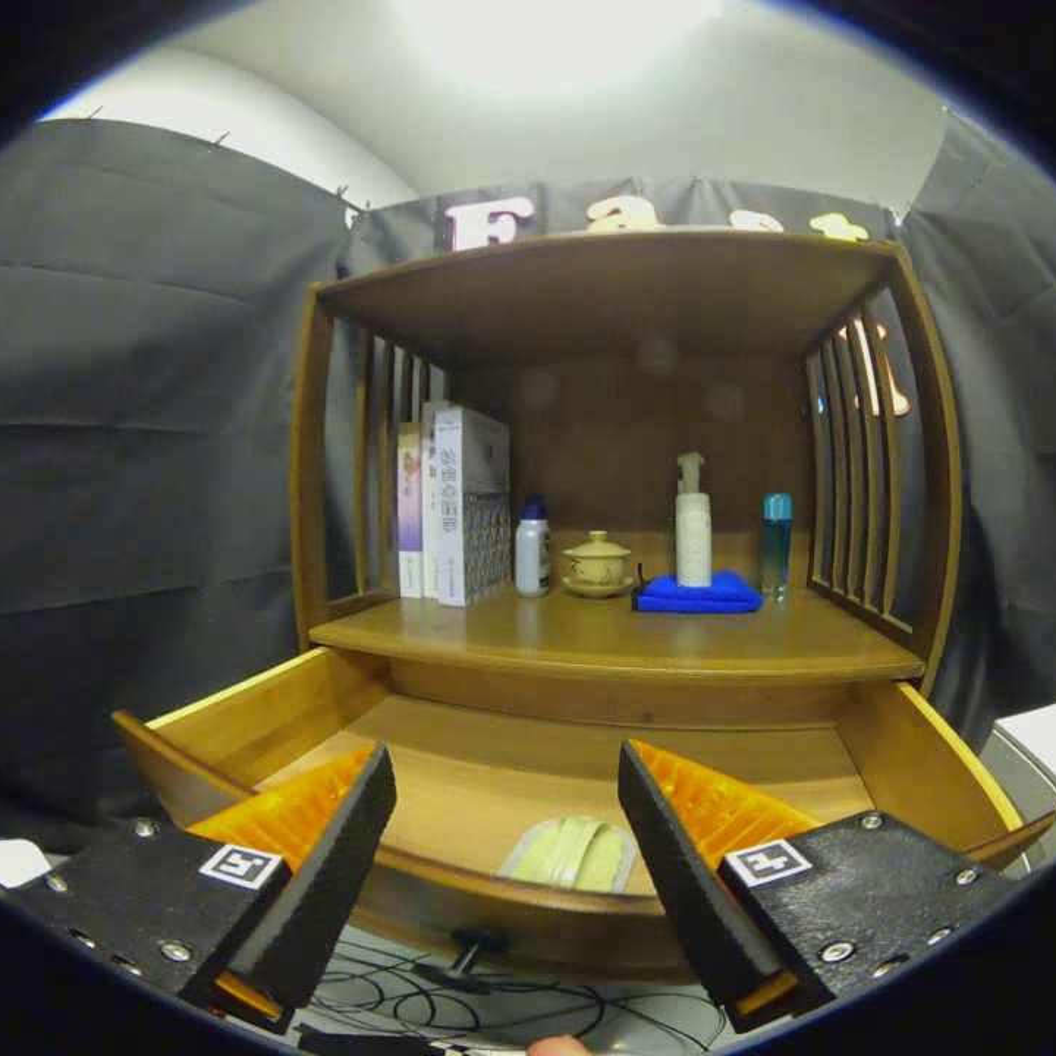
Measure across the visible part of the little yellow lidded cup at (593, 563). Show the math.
Actual span: about 8.6 cm
Edge pixels: (559, 563), (631, 563)
Span in the image = 631 - 559 = 72 px
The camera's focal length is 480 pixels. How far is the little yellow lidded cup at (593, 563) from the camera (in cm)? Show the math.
Depth = focal length * actual span / span in the image = 480 * 8.6 / 72 = 57.3 cm
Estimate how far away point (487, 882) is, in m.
0.131
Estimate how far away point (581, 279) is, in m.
0.390
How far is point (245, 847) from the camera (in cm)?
7.5
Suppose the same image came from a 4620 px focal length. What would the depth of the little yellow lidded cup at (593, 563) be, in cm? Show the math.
Depth = focal length * actual span / span in the image = 4620 * 8.6 / 72 = 551.8 cm
